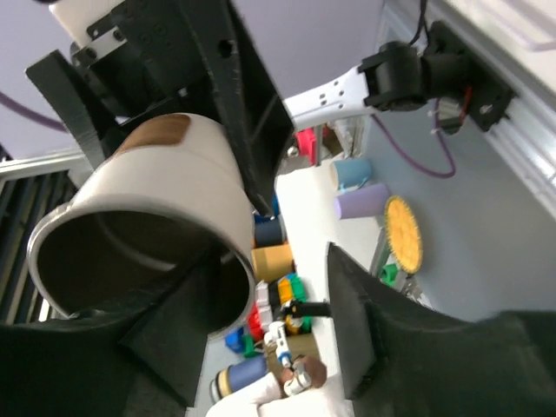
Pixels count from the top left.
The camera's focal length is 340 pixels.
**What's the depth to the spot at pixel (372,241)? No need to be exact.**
1071 mm

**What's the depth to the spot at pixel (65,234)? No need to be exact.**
119 mm

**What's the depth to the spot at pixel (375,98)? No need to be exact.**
458 mm

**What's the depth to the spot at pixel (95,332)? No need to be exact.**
55 mm

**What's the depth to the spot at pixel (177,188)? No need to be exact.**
112 mm

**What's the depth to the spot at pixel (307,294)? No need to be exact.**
2337 mm

